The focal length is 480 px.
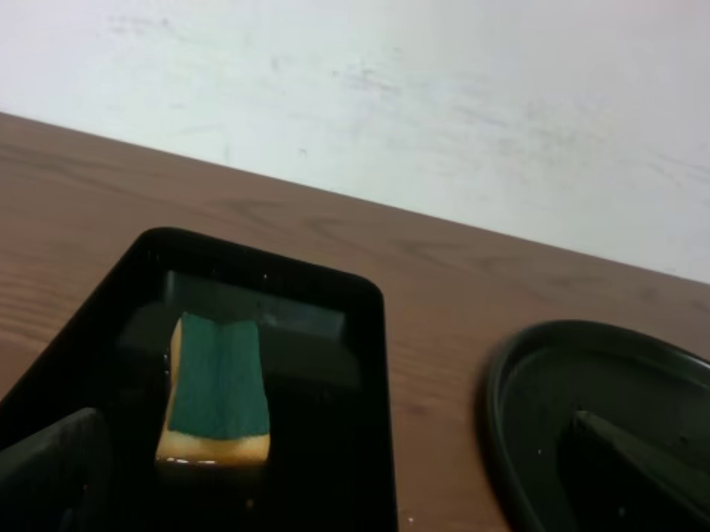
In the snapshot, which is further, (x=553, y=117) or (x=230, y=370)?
(x=553, y=117)

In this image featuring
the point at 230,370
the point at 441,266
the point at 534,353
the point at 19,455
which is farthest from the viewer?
the point at 441,266

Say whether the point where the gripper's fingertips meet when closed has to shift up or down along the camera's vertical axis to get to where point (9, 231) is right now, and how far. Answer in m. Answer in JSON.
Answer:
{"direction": "up", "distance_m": 0.062}

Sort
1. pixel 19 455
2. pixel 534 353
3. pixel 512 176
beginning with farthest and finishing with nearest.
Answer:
pixel 512 176 > pixel 534 353 > pixel 19 455

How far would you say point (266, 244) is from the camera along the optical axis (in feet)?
1.536

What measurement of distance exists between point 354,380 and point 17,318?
0.226m

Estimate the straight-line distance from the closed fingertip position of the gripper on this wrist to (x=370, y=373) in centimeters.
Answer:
24.0

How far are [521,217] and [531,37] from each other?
0.228m

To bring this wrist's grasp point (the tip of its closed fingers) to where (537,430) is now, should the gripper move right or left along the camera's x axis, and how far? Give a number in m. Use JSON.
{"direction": "right", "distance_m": 0.138}

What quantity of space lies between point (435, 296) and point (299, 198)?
206 mm

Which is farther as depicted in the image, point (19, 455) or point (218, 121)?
point (218, 121)

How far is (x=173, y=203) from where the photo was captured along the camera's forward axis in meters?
0.482

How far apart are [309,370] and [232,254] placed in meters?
0.107

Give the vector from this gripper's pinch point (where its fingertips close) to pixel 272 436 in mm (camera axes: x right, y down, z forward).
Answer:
(-44, 67, 187)

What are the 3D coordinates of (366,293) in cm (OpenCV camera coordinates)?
(0.8, 2.1, 37.6)

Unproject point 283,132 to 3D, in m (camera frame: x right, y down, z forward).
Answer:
(-0.087, -0.160, 0.574)

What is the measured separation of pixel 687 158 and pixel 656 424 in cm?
40.2

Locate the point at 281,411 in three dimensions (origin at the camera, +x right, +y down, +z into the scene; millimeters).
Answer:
(-46, 92, 300)

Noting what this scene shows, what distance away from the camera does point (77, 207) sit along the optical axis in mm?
425

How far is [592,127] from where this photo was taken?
0.603m

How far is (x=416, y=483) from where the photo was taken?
11.37 inches

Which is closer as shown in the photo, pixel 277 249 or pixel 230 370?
pixel 230 370

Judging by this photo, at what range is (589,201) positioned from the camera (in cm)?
65.9

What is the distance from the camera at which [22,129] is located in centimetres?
51.9

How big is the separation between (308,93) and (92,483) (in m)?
0.524

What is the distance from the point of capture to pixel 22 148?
1.591 ft

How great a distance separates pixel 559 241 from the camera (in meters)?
0.689
